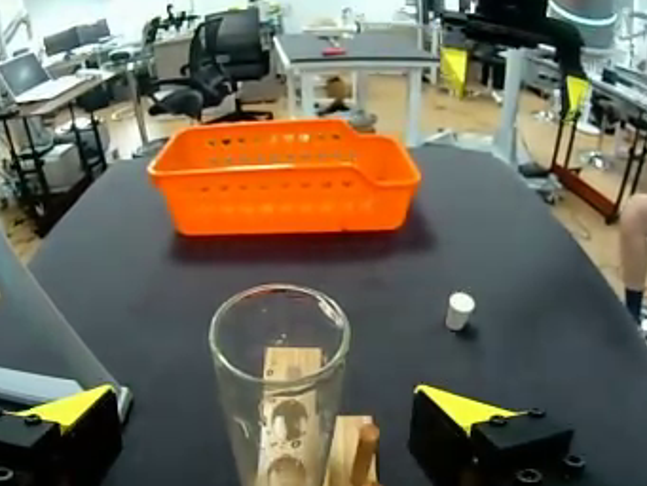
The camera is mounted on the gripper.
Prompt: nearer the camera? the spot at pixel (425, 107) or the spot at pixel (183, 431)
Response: Closer: the spot at pixel (183, 431)

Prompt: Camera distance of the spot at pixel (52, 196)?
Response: 2.03 metres from the camera.

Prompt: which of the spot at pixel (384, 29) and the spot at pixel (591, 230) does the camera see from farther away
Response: The spot at pixel (384, 29) is the farther one.

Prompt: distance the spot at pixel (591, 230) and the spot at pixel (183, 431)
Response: Just about 2.30 metres.

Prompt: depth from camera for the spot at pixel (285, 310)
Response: The depth is 0.10 metres.

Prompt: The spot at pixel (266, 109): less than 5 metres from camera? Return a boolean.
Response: True

